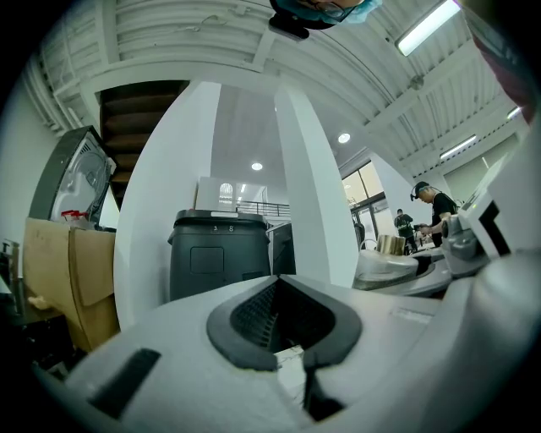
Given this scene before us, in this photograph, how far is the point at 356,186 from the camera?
5.296 m

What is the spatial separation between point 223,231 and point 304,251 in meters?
0.410

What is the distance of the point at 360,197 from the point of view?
512.8 centimetres

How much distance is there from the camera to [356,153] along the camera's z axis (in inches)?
187.76

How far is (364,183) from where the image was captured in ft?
16.250

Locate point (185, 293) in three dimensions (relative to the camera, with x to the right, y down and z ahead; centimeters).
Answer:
(-39.9, 35.2, 45.8)

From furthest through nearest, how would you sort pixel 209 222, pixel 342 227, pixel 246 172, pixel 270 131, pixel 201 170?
pixel 246 172 > pixel 270 131 > pixel 201 170 > pixel 209 222 > pixel 342 227

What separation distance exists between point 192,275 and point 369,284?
2.112 ft

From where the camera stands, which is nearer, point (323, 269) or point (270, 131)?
point (323, 269)

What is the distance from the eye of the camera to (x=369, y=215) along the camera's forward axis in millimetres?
4865

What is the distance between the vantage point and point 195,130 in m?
1.108

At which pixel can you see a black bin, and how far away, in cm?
[220,253], 57.5 cm

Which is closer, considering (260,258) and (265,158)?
(260,258)

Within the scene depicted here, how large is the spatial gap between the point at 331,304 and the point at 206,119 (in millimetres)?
2236

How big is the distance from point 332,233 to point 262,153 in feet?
16.973

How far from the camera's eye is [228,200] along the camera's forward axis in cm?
168.5

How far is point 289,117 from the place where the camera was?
755 mm

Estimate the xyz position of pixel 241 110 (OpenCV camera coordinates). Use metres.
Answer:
(-1.048, -3.351, 3.354)
